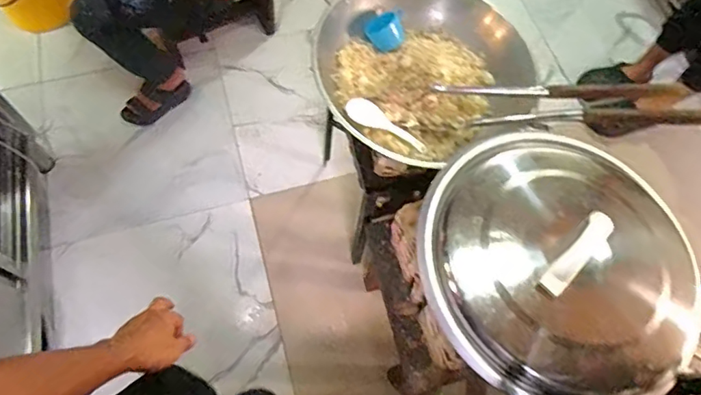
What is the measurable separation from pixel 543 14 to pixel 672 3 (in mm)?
559

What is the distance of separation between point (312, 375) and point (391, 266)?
1.620ft

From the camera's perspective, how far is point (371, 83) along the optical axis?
111.3 centimetres

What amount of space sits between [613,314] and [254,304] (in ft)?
3.397

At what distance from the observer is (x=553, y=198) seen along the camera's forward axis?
853 millimetres

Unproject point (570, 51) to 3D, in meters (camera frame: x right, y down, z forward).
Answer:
(0.973, -0.653, 2.339)

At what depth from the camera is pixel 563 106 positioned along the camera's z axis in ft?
3.461

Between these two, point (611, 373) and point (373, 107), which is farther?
point (373, 107)

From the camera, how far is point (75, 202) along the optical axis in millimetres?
1569

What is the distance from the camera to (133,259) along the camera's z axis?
1.553m

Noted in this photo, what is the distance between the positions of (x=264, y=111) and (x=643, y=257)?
4.465 ft

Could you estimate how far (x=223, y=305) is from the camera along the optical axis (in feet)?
5.119

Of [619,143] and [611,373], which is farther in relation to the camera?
[619,143]

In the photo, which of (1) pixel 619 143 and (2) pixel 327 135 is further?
(1) pixel 619 143

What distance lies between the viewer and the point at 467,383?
1358mm

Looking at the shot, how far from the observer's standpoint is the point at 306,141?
1714mm

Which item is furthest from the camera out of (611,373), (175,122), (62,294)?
(175,122)

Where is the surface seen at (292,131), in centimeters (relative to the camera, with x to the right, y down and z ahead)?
(-19.6, -22.0, 172.1)

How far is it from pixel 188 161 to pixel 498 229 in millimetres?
1121

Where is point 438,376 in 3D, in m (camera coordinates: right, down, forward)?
(0.164, 0.338, 1.051)

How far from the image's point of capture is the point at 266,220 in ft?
5.393

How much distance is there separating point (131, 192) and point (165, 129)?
0.744 feet

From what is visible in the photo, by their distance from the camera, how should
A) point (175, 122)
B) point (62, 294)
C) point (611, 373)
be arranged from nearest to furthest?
point (611, 373) < point (62, 294) < point (175, 122)
